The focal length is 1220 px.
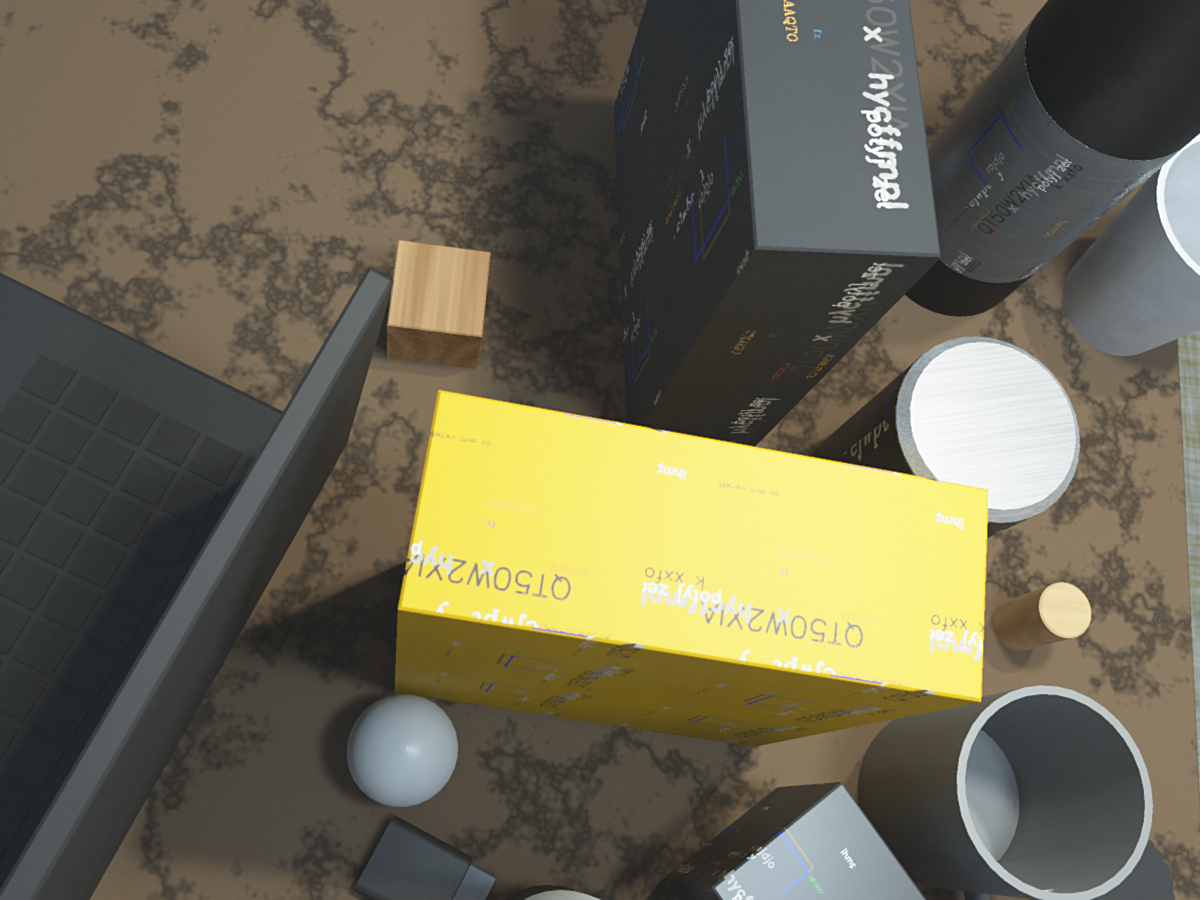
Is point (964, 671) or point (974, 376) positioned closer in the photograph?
point (964, 671)

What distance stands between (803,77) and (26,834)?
385mm

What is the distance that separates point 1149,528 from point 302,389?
429 mm

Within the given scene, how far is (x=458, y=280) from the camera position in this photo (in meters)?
0.518

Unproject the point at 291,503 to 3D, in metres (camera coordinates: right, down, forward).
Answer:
(-0.101, 0.018, 0.402)

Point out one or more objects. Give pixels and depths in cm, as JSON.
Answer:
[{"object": "ball", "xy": [402, 750], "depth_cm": 45.6}, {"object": "can", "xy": [971, 427], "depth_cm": 45.8}]

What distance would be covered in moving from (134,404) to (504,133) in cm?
21.3

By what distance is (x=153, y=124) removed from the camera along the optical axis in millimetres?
558

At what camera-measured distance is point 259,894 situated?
0.474 metres

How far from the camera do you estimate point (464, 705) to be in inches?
19.95

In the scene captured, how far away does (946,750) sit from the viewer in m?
0.448

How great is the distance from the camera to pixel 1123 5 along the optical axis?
412 mm

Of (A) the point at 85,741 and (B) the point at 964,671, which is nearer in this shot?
(B) the point at 964,671

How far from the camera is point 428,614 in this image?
0.999 feet

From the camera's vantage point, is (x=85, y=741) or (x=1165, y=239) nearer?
(x=85, y=741)

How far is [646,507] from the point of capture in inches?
12.62

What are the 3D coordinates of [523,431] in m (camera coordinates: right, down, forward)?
(-0.020, -0.005, 0.321)

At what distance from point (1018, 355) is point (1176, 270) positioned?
0.104 meters
